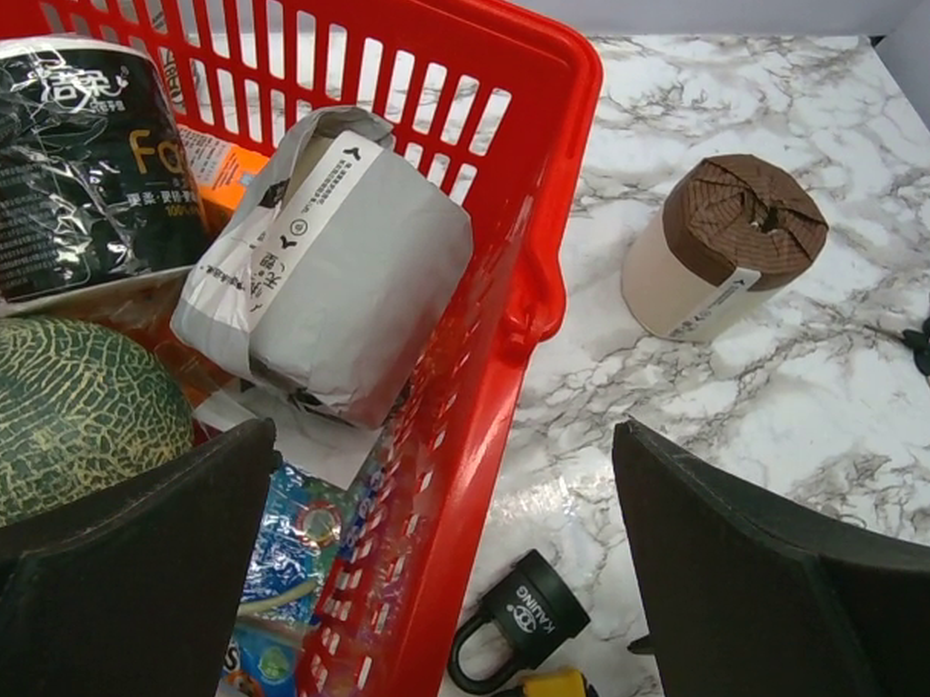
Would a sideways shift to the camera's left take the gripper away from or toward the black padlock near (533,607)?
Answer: away from
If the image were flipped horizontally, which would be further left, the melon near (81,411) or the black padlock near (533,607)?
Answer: the black padlock
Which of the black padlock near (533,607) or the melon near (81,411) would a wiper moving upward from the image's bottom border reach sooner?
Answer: the black padlock
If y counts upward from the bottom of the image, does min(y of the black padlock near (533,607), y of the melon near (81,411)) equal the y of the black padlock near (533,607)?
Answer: yes
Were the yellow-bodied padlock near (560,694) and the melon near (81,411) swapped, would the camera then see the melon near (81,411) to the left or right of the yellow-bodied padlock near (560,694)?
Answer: right
